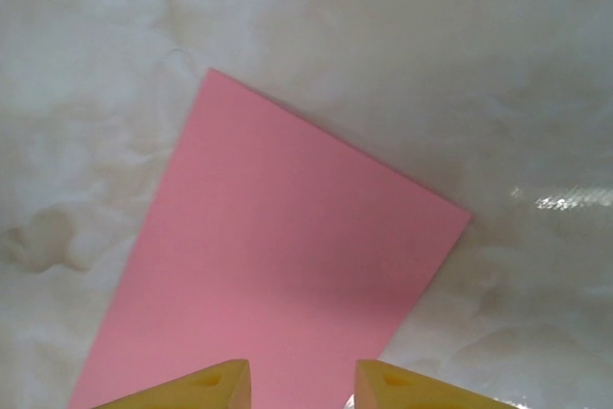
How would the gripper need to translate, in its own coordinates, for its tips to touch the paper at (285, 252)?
Left: 0.5 centimeters, up: 0.7 centimeters and forward: 4.7 centimeters.

